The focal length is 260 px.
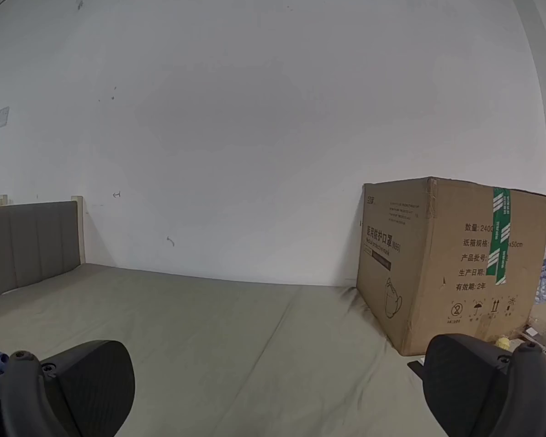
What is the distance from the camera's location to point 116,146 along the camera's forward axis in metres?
1.20

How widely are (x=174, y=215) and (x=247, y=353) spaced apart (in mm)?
815

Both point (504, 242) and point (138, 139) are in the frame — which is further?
point (138, 139)

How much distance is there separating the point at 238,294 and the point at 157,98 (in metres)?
1.05

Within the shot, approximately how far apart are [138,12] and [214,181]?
1.24 metres

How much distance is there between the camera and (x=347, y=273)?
1.21 m

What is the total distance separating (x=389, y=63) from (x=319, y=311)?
1.23 metres

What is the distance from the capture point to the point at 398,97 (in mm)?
1109

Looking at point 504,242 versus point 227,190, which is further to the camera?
point 227,190

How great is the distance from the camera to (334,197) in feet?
3.86

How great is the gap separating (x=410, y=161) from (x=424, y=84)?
43.8 cm

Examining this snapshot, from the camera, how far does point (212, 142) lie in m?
1.18

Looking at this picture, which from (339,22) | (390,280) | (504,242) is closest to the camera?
(504,242)

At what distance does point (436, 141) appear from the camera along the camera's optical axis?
1115 millimetres

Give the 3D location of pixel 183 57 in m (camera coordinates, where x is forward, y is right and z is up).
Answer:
(1.149, -0.470, 0.846)

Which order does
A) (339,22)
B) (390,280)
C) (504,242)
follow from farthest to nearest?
(339,22) > (390,280) > (504,242)

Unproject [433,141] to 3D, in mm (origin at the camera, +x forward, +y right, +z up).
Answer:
(1117, 812, 387)

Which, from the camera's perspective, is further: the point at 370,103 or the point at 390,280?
the point at 370,103

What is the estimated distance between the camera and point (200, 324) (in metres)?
0.76

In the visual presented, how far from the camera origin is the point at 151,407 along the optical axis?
0.38 m

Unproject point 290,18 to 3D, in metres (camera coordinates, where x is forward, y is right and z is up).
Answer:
(1.102, 0.089, 1.045)

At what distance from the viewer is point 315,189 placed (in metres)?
1.18

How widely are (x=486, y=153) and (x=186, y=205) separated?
5.354 ft
